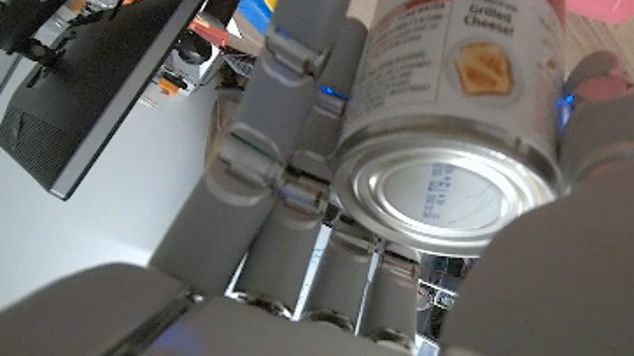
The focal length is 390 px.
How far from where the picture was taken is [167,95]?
2242mm

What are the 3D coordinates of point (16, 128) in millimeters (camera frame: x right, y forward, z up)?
(-561, 900, 77)

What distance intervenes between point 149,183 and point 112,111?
63.29 inches

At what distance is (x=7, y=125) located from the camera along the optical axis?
3.219 ft

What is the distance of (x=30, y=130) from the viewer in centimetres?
81.7

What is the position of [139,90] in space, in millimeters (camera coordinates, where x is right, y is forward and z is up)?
(-264, 693, 119)

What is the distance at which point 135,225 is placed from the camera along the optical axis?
214.9 cm

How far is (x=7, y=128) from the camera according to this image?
97.3 centimetres

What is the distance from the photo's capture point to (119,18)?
823 millimetres

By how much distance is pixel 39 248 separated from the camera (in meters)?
2.010

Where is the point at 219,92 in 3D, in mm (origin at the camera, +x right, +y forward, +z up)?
(-370, 1747, 310)

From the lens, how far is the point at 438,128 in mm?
84

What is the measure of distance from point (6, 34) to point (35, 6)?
76 millimetres

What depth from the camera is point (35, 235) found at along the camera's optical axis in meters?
2.010
